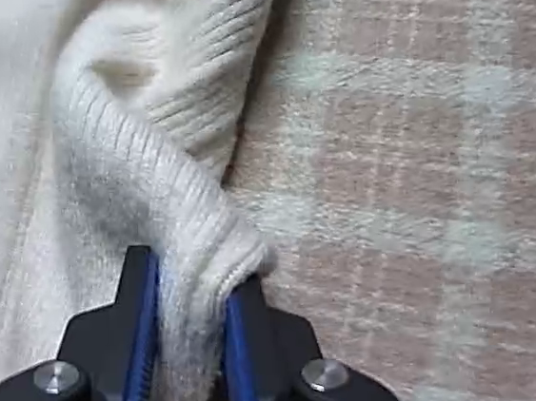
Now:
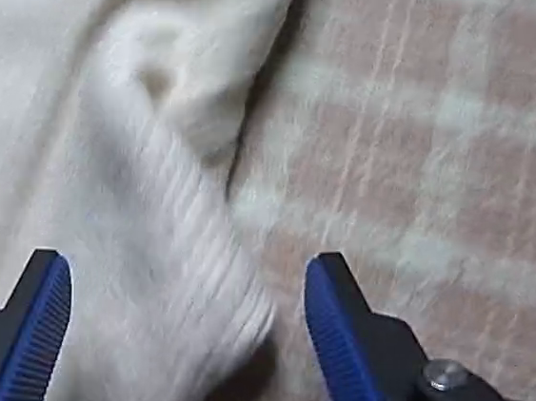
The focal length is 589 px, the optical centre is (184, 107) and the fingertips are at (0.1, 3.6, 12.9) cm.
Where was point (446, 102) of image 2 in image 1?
[472, 74]
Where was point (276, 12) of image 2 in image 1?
out of view
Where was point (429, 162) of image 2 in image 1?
[465, 141]
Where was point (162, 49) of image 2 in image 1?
[140, 46]
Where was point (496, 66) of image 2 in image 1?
[518, 28]
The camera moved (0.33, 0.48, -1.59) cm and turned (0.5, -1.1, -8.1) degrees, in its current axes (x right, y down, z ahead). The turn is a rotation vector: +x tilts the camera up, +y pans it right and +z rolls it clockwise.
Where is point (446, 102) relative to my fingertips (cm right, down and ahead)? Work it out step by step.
Same point in image 1: (472, 74)
Lens distortion: too large to triangulate
Depth by eye ≈ 14.9 cm
Right of the camera ≈ 7.2 cm
Down from the camera ≈ -0.1 cm
Offset = (right, down, depth) - fingertips = (7.2, -0.1, 14.9) - (0.1, 3.6, 12.9) = (7.1, -3.7, 2.0) cm
Between the fingers? no
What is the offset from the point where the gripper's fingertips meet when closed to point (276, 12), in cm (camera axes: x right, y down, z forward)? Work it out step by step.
Same point in image 1: out of view, so can't triangulate
Depth by eye ≈ 16.9 cm
Right of the camera = (x - centre x) · depth / focal length = (276 - 184) · 16.9 / 589 = 2.6 cm
Down from the camera = (y - centre y) · depth / focal length = (12 - 107) · 16.9 / 589 = -2.7 cm
Offset = (right, down, depth) - fingertips = (2.6, -2.7, 16.9) - (0.1, 3.6, 12.9) = (2.5, -6.3, 4.0) cm
Between the fingers? no
